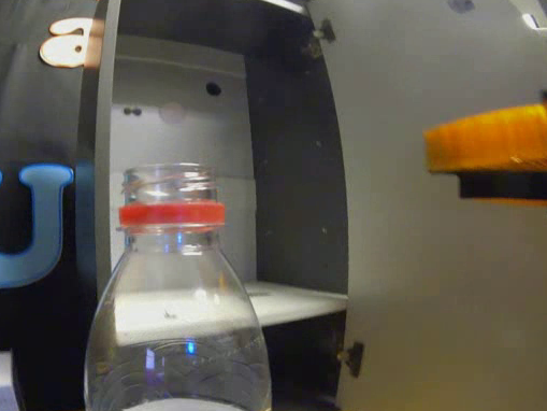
Comparing point x=284, y=153 and point x=464, y=286, the smaller distance from the camera belongs to point x=464, y=286.
Comparing point x=73, y=75 and point x=234, y=384, the smaller distance from the camera belongs to point x=234, y=384.
The depth of point x=66, y=195 is 636 millimetres.
In this image, the depth of point x=66, y=179 is roughly 643 millimetres.
The real-world distance between point x=234, y=384 and point x=11, y=204 is approximately 710 millimetres.
Measured in 3D, the distance from point x=66, y=179 to point x=464, y=286 is 754 millimetres.
